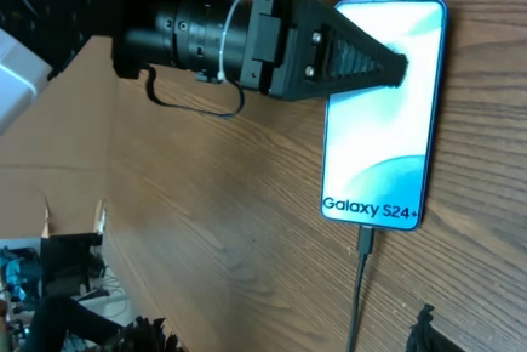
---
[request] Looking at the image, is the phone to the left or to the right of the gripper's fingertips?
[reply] right
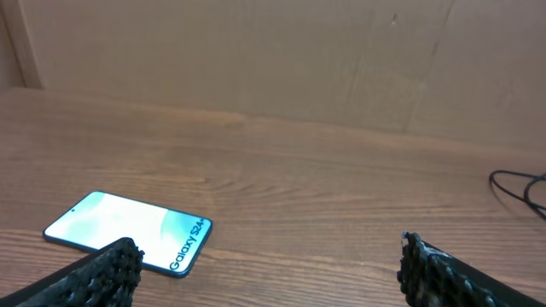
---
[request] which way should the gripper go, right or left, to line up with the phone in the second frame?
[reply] left
